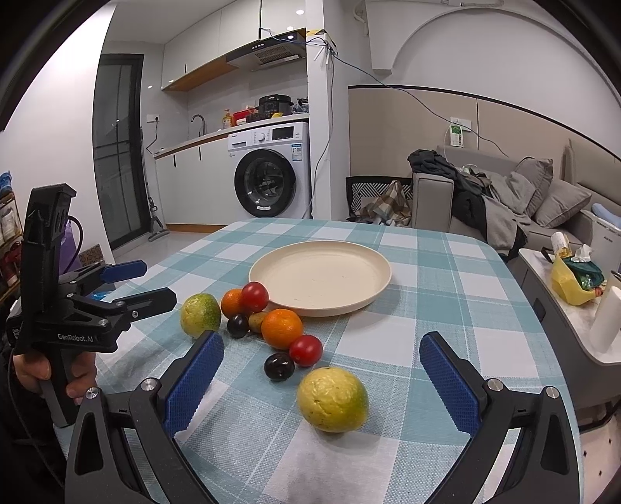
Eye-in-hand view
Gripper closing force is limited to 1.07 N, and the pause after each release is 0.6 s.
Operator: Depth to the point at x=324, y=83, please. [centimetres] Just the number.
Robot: 128
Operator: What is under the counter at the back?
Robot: It is a white front-loading washing machine with a dark round door.
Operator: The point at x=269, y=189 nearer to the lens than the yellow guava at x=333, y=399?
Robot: no
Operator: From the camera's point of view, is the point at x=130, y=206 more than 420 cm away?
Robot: no
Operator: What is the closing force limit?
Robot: The closing force limit is 1.07 N.
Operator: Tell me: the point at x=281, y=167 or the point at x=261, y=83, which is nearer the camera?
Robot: point at x=281, y=167
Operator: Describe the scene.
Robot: A table with a checked cloth holds an empty cream plate and a cluster of round fruits in green, orange, red and black. A hand holds a black gripper at the left, and another gripper's blue-padded jaws reach in from the bottom. Behind the table are a kitchen area and a grey sofa with cushions and clothes on it.
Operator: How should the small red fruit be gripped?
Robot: Close the padded jaws gently around its middle, using just enough force to lift it without bruising it or letting it roll away.
